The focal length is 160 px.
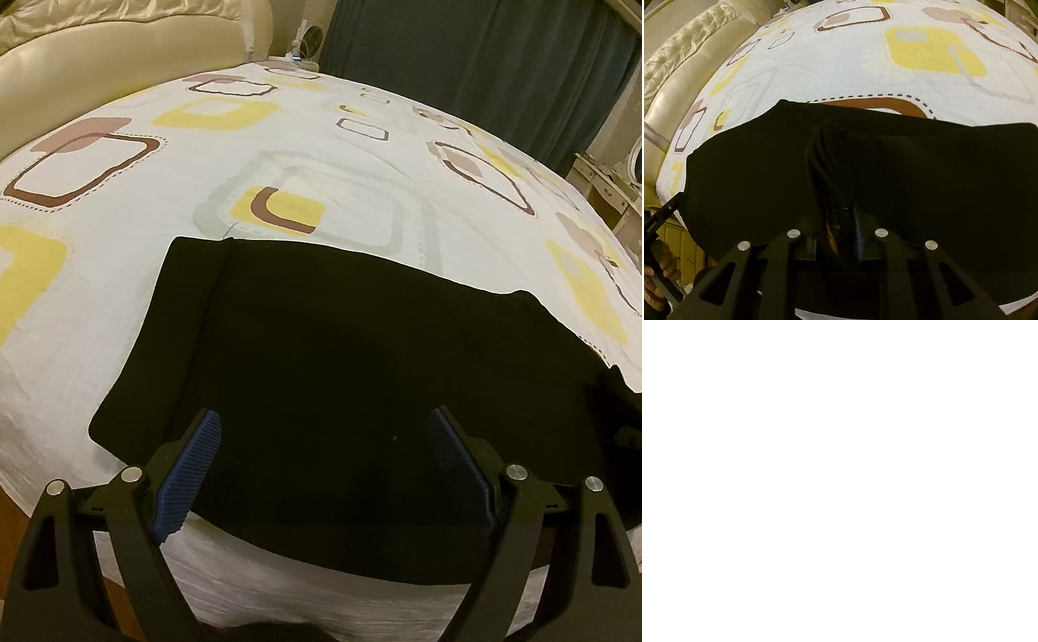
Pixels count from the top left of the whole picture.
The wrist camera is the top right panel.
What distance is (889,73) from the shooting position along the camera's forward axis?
0.712ft

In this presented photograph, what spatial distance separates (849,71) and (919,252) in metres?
0.268

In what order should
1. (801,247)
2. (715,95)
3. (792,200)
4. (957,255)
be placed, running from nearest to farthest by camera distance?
(801,247) → (957,255) → (792,200) → (715,95)

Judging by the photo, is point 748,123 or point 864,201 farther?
point 748,123

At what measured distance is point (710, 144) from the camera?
0.257 meters

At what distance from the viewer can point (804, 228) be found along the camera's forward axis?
8.4cm

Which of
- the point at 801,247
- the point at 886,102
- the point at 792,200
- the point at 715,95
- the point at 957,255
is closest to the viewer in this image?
the point at 801,247

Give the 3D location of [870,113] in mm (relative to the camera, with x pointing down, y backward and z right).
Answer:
(-51, -173, 32)

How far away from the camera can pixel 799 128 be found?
0.629 feet

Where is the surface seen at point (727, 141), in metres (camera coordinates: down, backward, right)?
(-0.033, -0.238, -0.202)

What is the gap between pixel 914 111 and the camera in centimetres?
17.7

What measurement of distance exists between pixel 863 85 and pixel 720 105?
0.467 m

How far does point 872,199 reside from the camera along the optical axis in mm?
125

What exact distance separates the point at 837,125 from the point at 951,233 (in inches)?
5.95

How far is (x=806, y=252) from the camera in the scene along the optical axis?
0.066m

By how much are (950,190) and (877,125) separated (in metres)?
0.095

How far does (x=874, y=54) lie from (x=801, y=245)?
1.008 feet

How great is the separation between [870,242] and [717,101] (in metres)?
0.636

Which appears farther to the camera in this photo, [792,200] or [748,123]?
[748,123]

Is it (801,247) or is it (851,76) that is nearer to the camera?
(801,247)

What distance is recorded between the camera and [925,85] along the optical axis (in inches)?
7.43

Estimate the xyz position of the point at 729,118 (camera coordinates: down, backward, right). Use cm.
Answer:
(-10.1, -32.4, -27.4)

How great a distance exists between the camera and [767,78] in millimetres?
343
